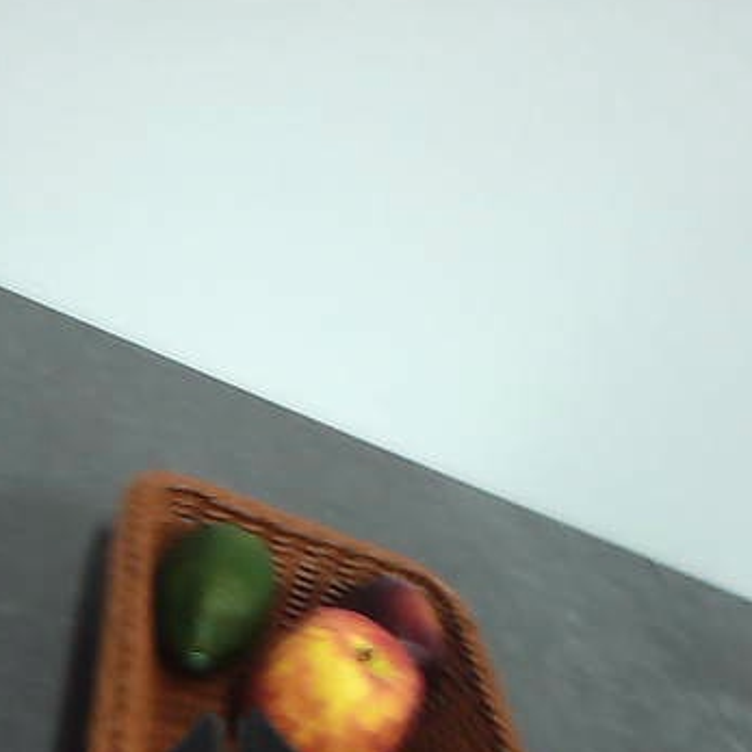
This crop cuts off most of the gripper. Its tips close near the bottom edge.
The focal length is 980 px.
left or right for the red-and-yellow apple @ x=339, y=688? right
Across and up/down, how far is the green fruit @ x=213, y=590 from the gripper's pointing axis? left 1 cm and down 12 cm
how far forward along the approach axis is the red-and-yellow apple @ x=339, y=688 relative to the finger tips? approx. 24 cm
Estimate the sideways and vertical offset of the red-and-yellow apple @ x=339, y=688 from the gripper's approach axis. right 4 cm and down 13 cm
